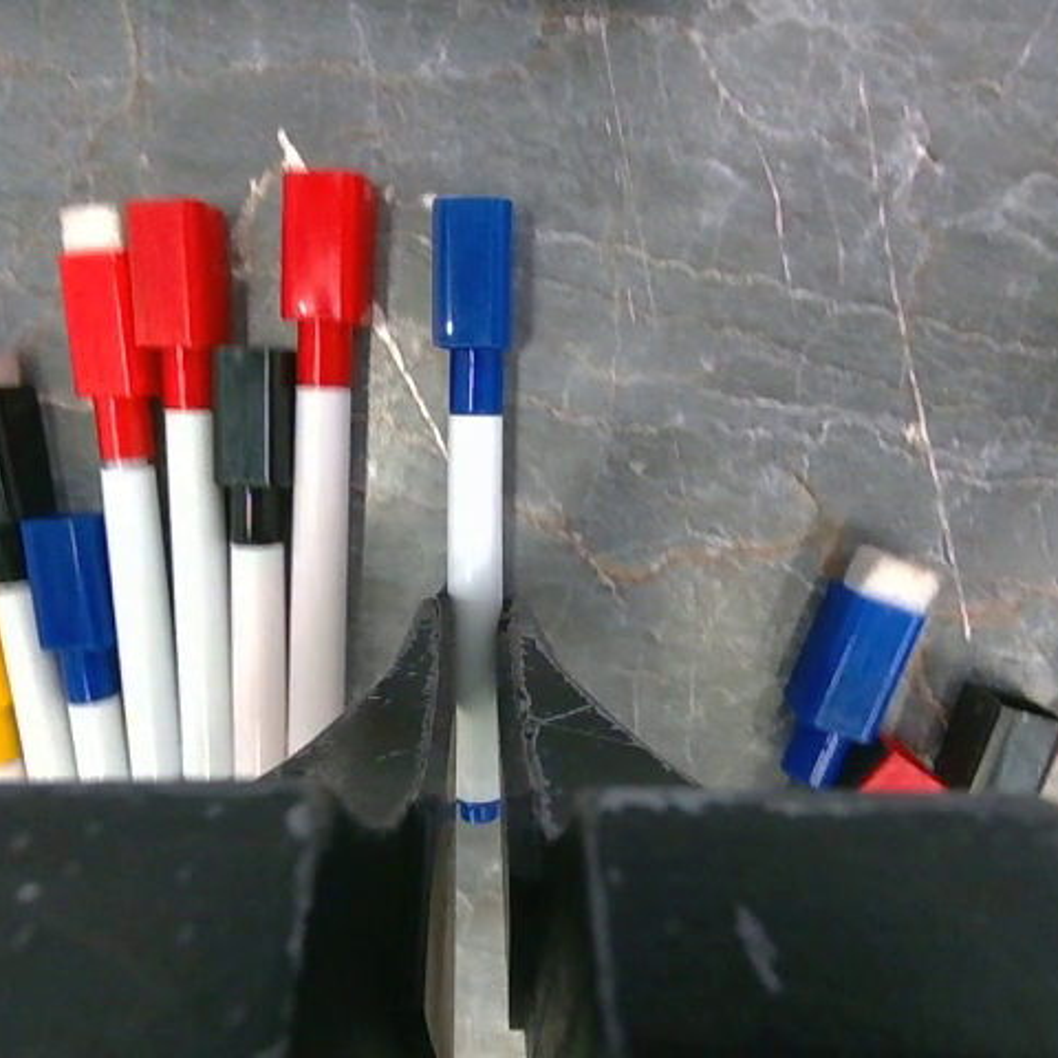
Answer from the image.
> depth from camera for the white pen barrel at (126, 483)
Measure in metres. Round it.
0.15
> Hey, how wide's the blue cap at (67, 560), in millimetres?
13
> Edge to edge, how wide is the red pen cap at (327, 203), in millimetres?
14
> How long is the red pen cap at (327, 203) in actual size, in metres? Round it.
0.03
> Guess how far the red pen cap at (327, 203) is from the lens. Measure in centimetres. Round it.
13
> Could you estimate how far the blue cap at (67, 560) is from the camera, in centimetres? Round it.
15
